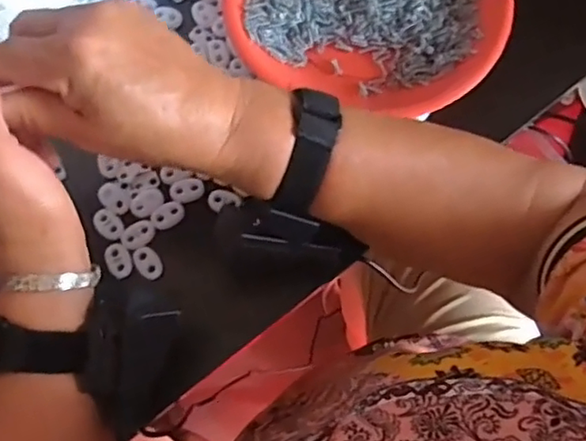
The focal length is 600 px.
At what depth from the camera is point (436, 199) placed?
326 mm

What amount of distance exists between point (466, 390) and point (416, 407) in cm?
2.2

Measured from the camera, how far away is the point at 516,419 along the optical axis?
0.226 metres

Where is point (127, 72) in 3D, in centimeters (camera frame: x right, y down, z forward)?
(-7.7, -6.9, 27.6)

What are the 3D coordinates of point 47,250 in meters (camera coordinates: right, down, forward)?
(-0.121, 0.015, 0.289)

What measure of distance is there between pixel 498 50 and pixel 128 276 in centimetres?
28.3

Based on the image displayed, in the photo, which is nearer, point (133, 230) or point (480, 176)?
point (480, 176)

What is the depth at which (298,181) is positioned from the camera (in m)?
0.325

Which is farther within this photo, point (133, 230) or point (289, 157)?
point (133, 230)

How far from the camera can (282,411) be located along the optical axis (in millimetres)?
439

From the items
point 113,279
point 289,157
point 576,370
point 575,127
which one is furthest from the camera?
point 575,127

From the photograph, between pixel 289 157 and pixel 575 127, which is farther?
pixel 575 127

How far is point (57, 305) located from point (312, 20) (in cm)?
26.4

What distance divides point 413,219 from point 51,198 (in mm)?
189

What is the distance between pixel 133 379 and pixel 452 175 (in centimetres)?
20.0

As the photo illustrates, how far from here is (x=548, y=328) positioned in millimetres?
305

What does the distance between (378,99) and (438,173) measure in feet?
0.349

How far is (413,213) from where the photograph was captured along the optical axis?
0.328 meters

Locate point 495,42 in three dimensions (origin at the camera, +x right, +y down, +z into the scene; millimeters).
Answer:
(133, -118, 406)

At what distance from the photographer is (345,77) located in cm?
42.5

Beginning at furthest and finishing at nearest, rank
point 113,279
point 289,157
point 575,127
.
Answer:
point 575,127
point 113,279
point 289,157

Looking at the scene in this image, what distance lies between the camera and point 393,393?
0.270m

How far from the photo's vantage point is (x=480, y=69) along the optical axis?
403 mm
